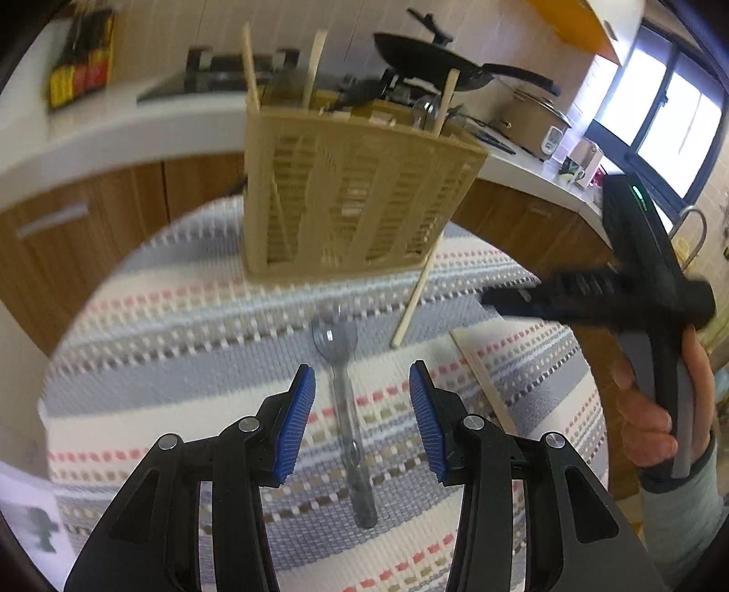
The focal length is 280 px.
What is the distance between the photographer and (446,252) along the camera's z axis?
333 millimetres

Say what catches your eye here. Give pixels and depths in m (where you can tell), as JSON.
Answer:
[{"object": "beige slotted utensil basket", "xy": [351, 191], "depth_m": 0.181}, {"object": "black wok", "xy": [433, 59]}, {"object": "clear plastic spoon", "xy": [346, 410]}, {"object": "striped cloth", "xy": [182, 337], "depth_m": 0.177}, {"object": "white counter", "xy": [91, 132]}]

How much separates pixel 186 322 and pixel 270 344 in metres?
0.071

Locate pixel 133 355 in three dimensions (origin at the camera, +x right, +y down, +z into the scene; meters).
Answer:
(-0.171, 0.040, 0.154)

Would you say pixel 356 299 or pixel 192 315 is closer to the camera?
pixel 192 315

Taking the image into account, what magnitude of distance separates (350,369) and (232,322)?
0.321ft

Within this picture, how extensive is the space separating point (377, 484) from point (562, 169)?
1192 mm

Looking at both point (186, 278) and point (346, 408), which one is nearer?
point (346, 408)

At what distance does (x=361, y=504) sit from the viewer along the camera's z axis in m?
0.146

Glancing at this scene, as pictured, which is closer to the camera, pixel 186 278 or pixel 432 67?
pixel 186 278

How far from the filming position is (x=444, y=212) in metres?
0.237

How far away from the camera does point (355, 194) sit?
18.5 cm

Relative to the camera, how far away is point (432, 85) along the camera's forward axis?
517 millimetres

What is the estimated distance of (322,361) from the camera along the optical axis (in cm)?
20.2

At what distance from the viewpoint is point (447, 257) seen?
326mm

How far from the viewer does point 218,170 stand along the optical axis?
0.856 ft

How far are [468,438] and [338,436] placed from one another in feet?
0.396

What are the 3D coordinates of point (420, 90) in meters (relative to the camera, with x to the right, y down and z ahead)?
(0.135, -0.507, 0.522)
